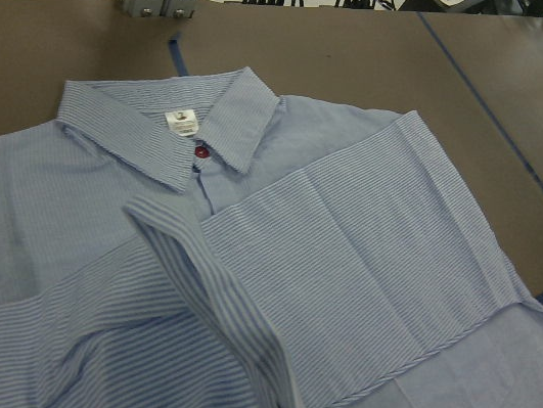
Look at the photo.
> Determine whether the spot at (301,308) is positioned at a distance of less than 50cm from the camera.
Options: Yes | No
Yes
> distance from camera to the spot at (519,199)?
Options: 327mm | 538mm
538mm
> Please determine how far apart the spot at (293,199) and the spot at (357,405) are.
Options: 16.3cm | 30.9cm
16.3cm
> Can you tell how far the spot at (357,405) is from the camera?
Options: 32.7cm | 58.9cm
32.7cm
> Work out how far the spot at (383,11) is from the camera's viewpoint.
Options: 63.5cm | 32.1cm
63.5cm
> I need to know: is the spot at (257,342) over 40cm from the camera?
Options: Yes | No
No
